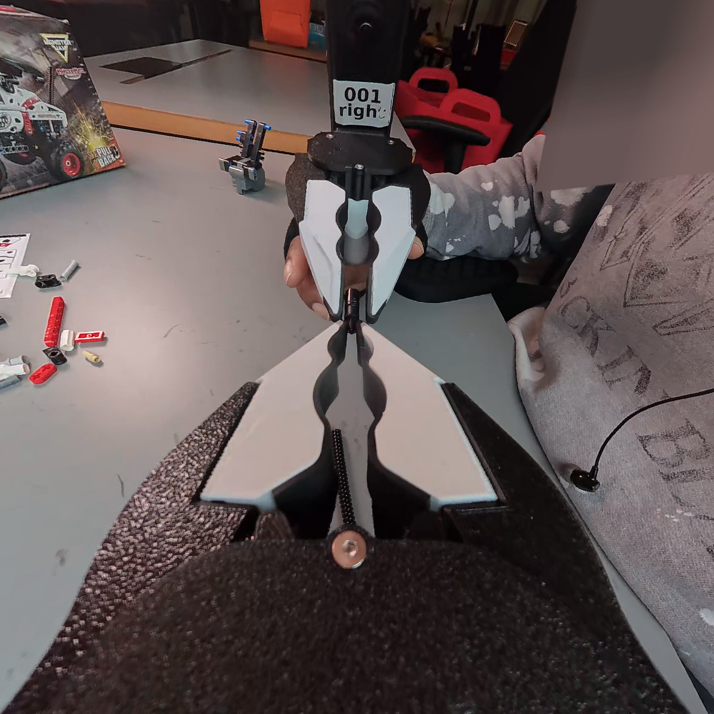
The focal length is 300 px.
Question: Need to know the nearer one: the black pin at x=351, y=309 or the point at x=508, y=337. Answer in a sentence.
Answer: Of the point at x=508, y=337 and the black pin at x=351, y=309, the one nearer the lens is the black pin at x=351, y=309.

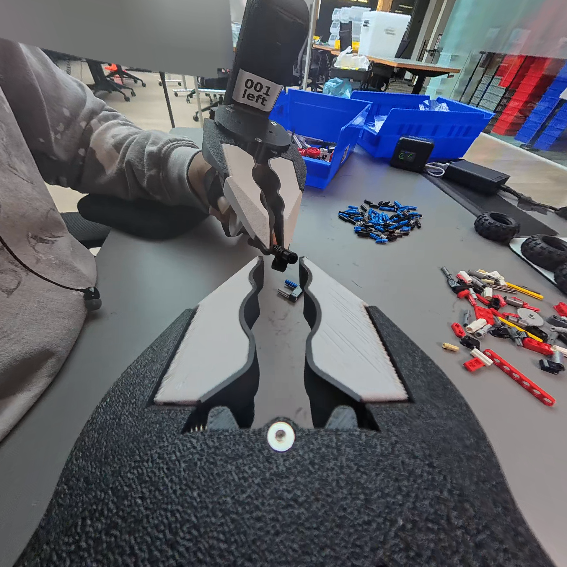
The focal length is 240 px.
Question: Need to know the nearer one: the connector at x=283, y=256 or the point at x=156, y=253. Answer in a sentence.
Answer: Of the point at x=156, y=253 and the connector at x=283, y=256, the one nearer the lens is the connector at x=283, y=256.

